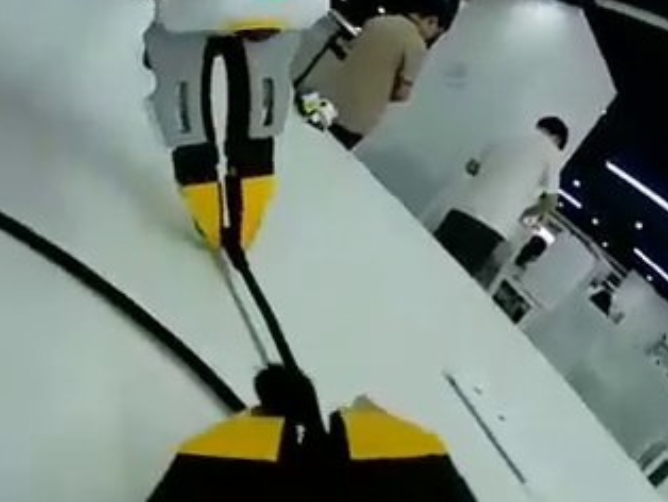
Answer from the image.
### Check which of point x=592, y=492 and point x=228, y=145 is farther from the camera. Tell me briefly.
My answer is point x=592, y=492.

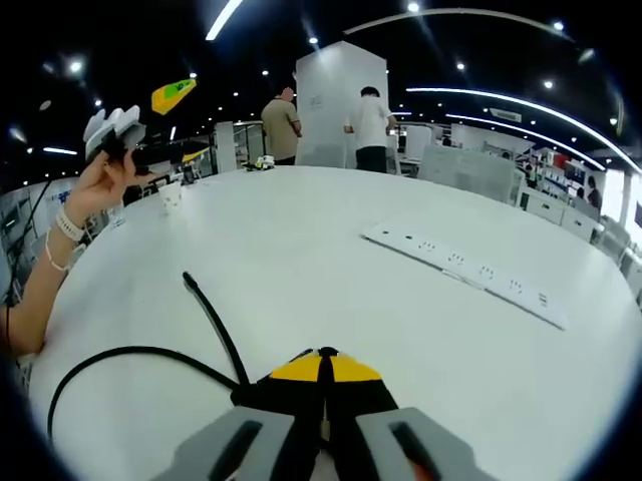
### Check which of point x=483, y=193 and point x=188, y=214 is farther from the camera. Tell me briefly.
My answer is point x=483, y=193.

